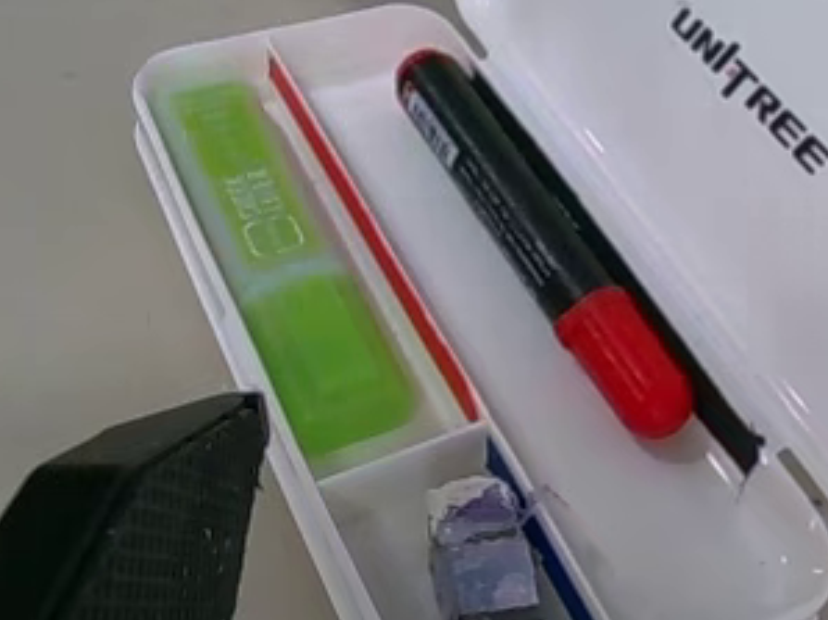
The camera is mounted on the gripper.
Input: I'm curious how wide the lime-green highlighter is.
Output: 2.6 centimetres
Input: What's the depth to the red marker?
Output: 23.9 centimetres
